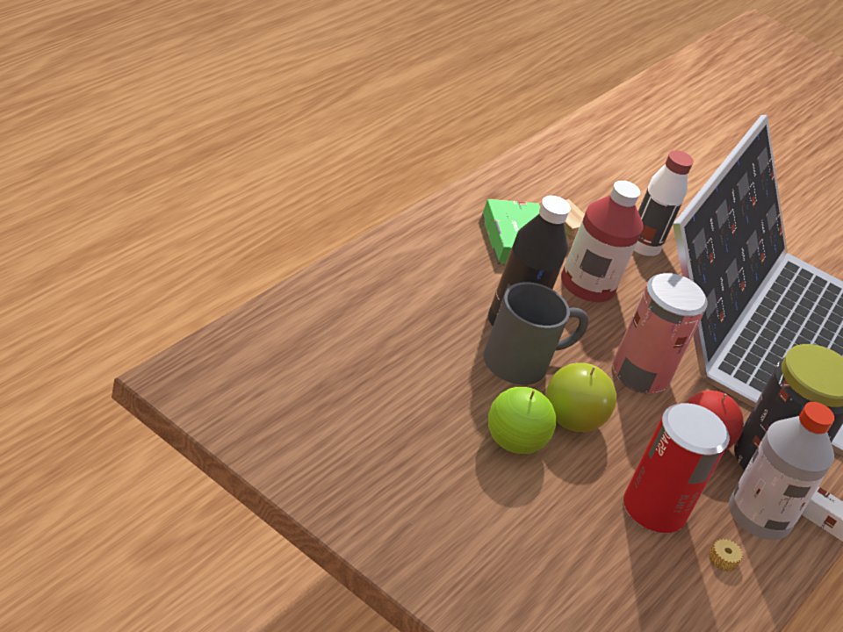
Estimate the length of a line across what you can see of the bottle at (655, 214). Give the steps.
Physical span ≈ 13.7 cm
Opposite edges: (639, 253), (684, 152)
Span in pixels = √((684 - 639)² + (253 - 152)²) = 111 px
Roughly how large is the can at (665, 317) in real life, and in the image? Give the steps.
Physical span ≈ 13.3 cm
Opposite edges: (632, 389), (685, 277)
Span in pixels = √((685 - 632)² + (389 - 277)²) = 124 px
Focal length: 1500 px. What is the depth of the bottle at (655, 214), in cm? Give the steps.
Depth = focal length × physical span / span in pixels = 1500 × 13.7 / 111 = 185.1 cm
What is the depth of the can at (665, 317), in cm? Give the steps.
Depth = focal length × physical span / span in pixels = 1500 × 13.3 / 124 = 160.9 cm
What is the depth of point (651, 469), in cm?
142.9
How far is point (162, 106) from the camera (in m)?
2.891
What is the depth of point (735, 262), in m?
1.717
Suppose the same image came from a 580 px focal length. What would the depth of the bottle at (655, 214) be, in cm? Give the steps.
Depth = focal length × physical span / span in pixels = 580 × 13.7 / 111 = 71.6 cm
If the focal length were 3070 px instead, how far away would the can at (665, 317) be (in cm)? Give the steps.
Depth = focal length × physical span / span in pixels = 3070 × 13.3 / 124 = 329.3 cm
